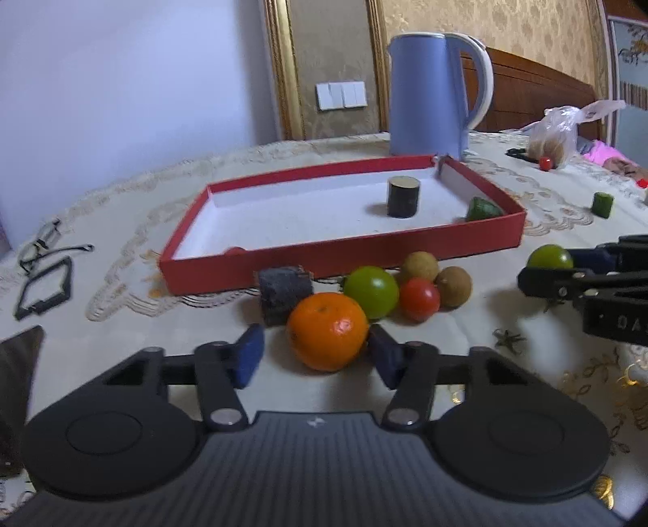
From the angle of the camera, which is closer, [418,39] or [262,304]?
[262,304]

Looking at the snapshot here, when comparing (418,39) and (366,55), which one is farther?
(366,55)

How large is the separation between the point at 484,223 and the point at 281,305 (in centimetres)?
16.8

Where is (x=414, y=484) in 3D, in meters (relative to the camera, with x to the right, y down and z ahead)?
(0.018, 0.041, 0.041)

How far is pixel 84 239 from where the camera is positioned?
1.207 ft

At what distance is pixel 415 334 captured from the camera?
17.2cm

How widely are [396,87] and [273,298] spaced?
0.453m

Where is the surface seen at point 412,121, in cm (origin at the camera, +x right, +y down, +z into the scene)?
(16.2, -22.9, 45.6)

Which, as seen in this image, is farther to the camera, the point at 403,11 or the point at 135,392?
the point at 403,11

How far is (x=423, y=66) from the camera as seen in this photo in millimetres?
398

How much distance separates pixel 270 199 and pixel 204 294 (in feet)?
0.597

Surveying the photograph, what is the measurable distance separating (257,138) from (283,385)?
0.975 metres

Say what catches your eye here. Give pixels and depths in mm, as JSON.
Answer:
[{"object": "orange", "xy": [328, 330], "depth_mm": 146}, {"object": "green fruit", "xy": [371, 290], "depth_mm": 174}, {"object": "red tomato", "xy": [418, 298], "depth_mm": 174}]

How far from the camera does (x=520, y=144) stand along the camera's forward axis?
602 mm

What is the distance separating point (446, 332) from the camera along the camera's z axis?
0.169 meters

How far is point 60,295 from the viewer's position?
235mm

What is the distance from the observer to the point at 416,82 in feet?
1.370

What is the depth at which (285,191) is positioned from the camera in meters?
0.376
